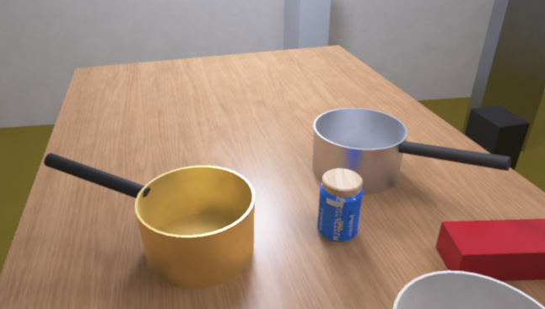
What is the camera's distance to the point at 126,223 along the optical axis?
0.72m

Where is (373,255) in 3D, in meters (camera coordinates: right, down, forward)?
(0.150, 0.151, 0.661)

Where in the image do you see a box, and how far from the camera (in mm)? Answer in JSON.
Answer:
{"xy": [505, 249], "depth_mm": 600}

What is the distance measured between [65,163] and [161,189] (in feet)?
0.49

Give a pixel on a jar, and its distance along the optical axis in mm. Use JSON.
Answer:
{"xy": [339, 204], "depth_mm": 643}

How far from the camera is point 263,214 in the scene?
741 millimetres

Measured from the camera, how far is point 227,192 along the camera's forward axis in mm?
707

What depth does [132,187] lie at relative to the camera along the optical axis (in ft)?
2.10

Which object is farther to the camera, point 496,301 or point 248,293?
point 248,293

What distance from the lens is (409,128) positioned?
1.02 m

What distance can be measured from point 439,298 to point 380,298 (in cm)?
9.0

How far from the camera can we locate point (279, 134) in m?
0.99

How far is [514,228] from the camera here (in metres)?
0.64

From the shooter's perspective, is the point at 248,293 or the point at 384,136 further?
the point at 384,136

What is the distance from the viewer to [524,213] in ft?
2.47

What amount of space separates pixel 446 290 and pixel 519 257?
153mm

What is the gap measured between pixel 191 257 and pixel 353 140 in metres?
0.47

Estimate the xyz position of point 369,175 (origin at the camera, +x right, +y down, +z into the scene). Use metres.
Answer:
(0.170, 0.036, 0.771)

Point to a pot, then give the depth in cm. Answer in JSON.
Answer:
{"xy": [186, 214], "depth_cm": 72.9}
